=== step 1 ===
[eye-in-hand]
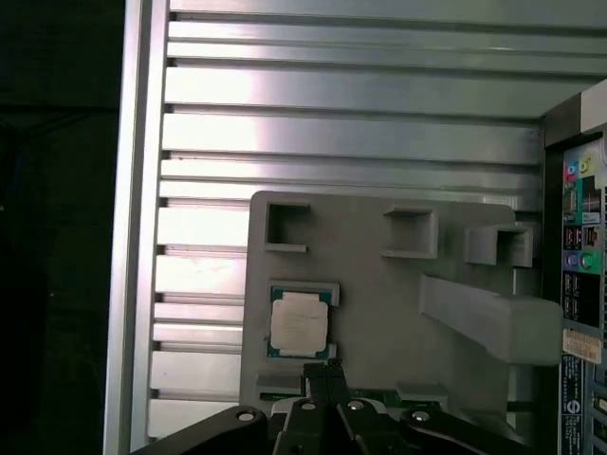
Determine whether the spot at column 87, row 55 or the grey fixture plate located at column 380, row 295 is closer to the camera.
grey fixture plate located at column 380, row 295
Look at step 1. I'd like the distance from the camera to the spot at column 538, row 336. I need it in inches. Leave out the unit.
6.5
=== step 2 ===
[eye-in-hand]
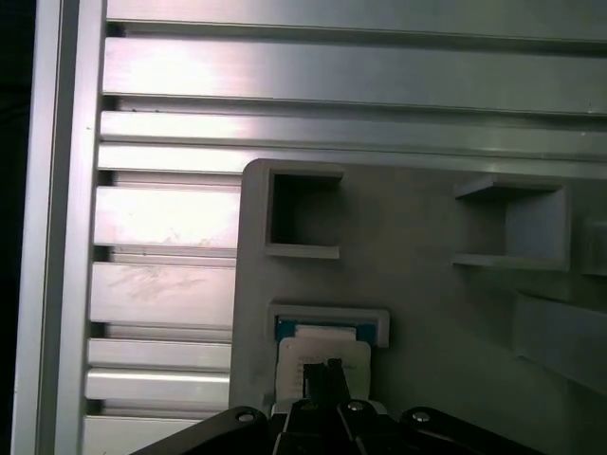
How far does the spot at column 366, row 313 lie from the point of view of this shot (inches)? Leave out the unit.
7.0
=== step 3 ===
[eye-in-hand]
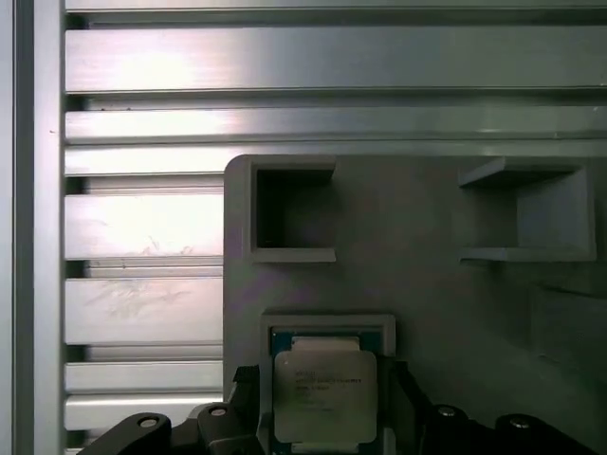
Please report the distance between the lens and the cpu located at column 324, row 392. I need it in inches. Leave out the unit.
6.0
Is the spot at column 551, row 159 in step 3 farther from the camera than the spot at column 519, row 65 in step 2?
nope
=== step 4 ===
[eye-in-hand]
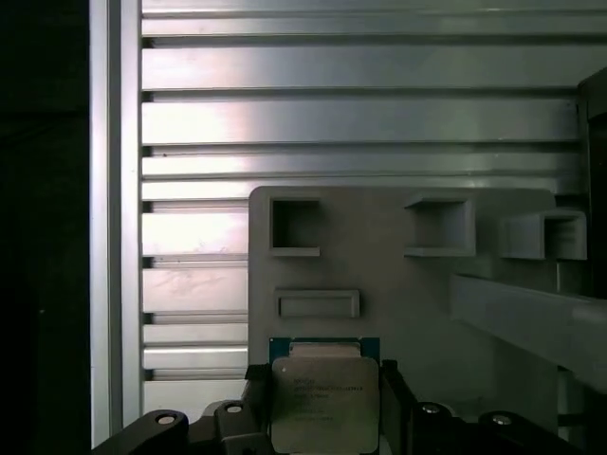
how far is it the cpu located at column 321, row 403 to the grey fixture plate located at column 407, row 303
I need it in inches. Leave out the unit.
5.2
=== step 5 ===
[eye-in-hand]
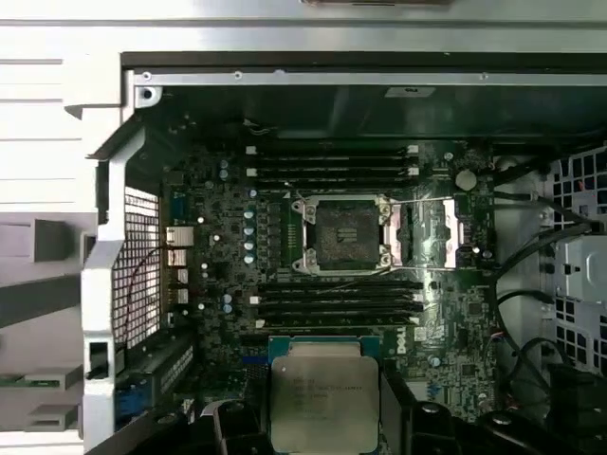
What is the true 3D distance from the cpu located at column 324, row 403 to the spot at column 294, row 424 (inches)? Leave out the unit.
0.6
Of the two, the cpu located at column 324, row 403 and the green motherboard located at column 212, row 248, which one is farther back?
green motherboard
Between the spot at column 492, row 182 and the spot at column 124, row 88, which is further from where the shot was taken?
spot at column 492, row 182
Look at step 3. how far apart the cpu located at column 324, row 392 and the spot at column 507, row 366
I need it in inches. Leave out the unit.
3.4
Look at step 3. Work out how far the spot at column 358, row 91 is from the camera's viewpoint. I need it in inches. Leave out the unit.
7.1
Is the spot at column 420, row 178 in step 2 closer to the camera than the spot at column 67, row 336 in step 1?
yep
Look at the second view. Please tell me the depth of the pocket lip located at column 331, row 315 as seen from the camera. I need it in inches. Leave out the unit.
7.0
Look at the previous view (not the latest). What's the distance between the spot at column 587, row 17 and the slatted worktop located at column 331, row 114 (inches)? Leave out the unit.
8.0
